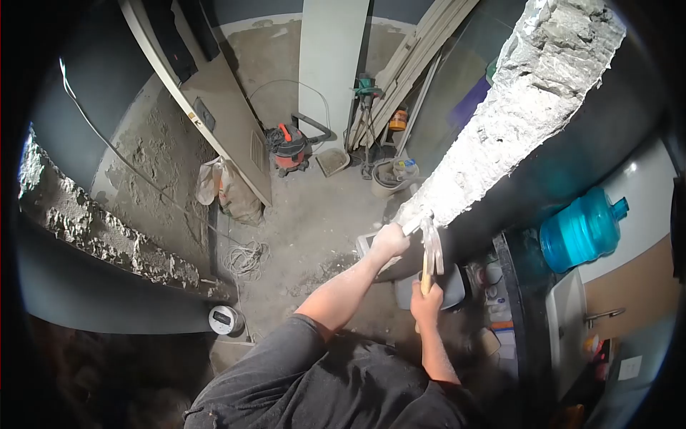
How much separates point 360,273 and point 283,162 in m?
1.53

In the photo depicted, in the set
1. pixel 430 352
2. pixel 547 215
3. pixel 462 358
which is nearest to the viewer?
pixel 430 352

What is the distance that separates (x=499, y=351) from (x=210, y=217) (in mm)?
2399

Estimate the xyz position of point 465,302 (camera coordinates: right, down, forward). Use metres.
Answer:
(0.882, 0.600, 1.514)

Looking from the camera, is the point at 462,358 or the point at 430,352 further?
the point at 462,358

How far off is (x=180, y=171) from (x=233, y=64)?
871 mm

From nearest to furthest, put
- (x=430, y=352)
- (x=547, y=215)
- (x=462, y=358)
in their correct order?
1. (x=430, y=352)
2. (x=547, y=215)
3. (x=462, y=358)

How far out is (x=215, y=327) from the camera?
1053mm

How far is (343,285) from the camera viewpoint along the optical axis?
41.4cm

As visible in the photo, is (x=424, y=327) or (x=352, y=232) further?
(x=352, y=232)

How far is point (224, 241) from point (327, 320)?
147.5cm

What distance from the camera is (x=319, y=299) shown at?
38.0cm

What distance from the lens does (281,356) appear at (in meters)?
0.24

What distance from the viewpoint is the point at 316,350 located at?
0.29 meters

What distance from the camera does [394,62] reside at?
4.381 feet

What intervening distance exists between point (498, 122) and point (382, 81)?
5.205 feet

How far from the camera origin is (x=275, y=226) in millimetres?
1586

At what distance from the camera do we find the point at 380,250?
0.50 metres

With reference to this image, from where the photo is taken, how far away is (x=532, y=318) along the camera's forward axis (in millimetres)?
580

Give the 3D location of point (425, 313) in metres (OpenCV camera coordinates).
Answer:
(0.157, 0.191, 0.444)

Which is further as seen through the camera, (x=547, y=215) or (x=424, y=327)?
(x=547, y=215)

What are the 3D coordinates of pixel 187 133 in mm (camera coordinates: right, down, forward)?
(-1092, -614, 1026)

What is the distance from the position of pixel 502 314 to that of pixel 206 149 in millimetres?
2587
